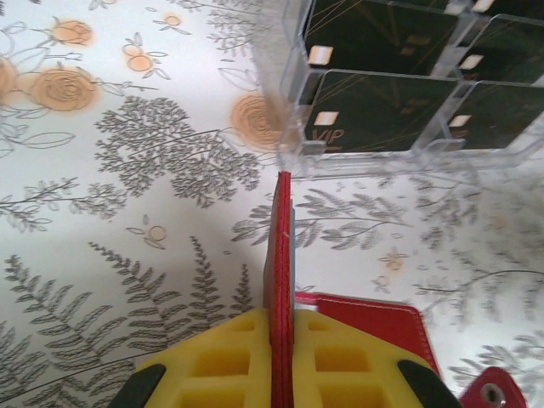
how far away is the spot at pixel x=448, y=204 from the spot at pixel x=470, y=201
I need it in millimeters. Just the number.
Answer: 21
Need depth of the spot at pixel x=275, y=183 from the camera. I need it in millimeters. Just the number.
Answer: 184
How far from the camera would you say the spot at pixel x=470, y=201 is in millimeters? Just the number.
Answer: 226
At what distance from the camera does the spot at pixel x=51, y=260 appear in millimeters? Just the number.
Answer: 136
I need to know if the spot at pixel x=448, y=204 is closer than 400 millimetres to the camera. Write 1 for yes and 0 for no.
Answer: 1
Pick the farther one: the spot at pixel x=245, y=87 or the spot at pixel x=144, y=212.
Answer: spot at pixel x=245, y=87
Estimate the real-world distance between the spot at pixel x=144, y=212 and the spot at pixel x=226, y=70. I need it in millimeters. Just the number.
Answer: 106
